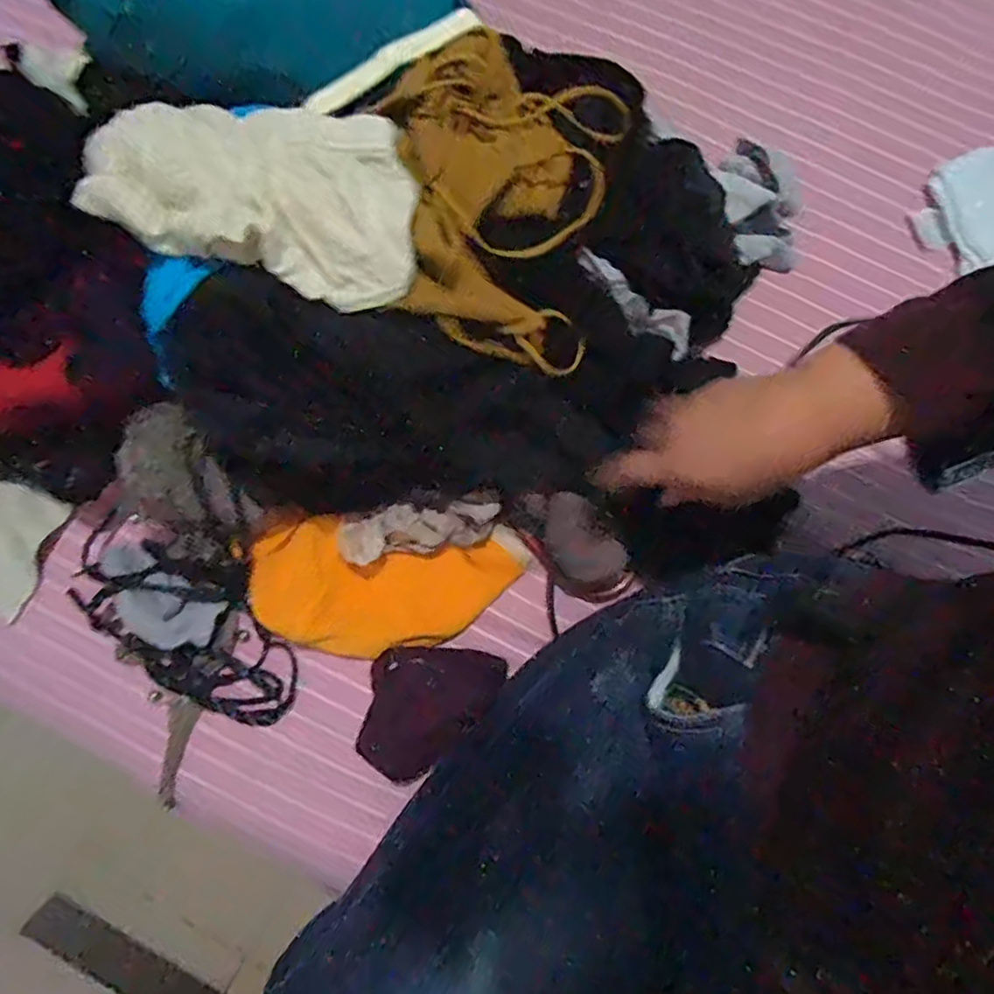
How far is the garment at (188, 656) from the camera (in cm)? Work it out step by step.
Opposite edges: (80, 556), (299, 670)
Physical size: about 19.6 cm
Size in pixels = sqrt((299 - 80)^2 + (670 - 556)^2) = 247 px
Focal length: about 640 px
Depth = focal length * physical size / size in pixels = 640 * 19.6 / 247 = 50.8 cm
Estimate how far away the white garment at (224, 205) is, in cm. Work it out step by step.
Opposite edges: (76, 185), (413, 217)
Physical size: about 20.2 cm
Size in pixels = sqrt((413 - 76)^2 + (217 - 185)^2) = 339 px
Depth = focal length * physical size / size in pixels = 640 * 20.2 / 339 = 38.1 cm
